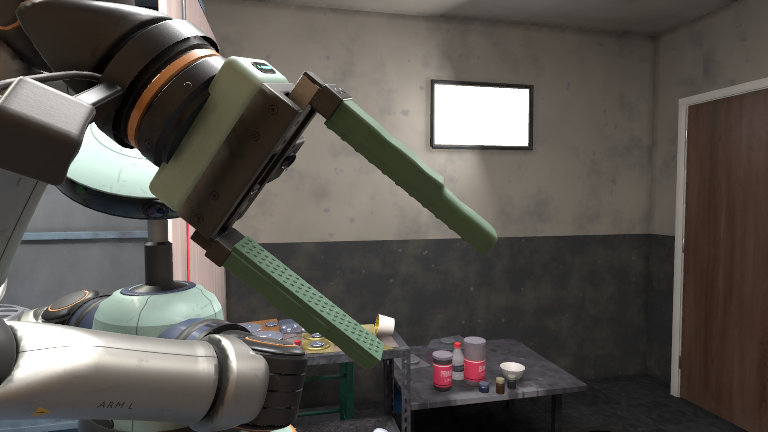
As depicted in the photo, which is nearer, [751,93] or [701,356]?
[751,93]

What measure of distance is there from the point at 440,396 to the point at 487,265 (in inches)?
49.37

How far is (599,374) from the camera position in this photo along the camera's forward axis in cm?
338.2

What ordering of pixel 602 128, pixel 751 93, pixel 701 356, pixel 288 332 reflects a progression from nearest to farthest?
pixel 288 332
pixel 751 93
pixel 701 356
pixel 602 128

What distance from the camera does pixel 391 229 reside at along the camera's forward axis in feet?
9.79

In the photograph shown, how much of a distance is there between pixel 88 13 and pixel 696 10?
3.68m

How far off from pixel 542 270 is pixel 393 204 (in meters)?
1.22

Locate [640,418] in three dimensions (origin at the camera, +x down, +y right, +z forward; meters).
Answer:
(1.268, 1.606, 2.771)

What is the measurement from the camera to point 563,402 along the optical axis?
298.7 cm

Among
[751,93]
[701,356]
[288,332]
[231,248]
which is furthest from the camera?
[701,356]

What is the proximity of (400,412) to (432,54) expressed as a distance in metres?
2.37

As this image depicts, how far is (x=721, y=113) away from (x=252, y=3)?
297.6 cm

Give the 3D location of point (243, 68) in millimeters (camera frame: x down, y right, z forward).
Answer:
(-65, -62, 195)

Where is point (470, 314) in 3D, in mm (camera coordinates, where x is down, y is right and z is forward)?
(697, 612, 3131)

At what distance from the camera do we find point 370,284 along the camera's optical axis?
116.78 inches

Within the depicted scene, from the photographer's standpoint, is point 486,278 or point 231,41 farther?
point 486,278

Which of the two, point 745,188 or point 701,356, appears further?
point 701,356

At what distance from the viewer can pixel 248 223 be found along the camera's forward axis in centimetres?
278.4

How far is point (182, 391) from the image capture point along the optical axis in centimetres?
42.5

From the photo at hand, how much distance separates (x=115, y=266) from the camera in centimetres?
211.9

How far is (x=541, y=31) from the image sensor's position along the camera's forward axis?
10.346 feet

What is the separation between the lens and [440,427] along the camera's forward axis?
2.67 meters

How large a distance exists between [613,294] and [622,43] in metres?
1.89
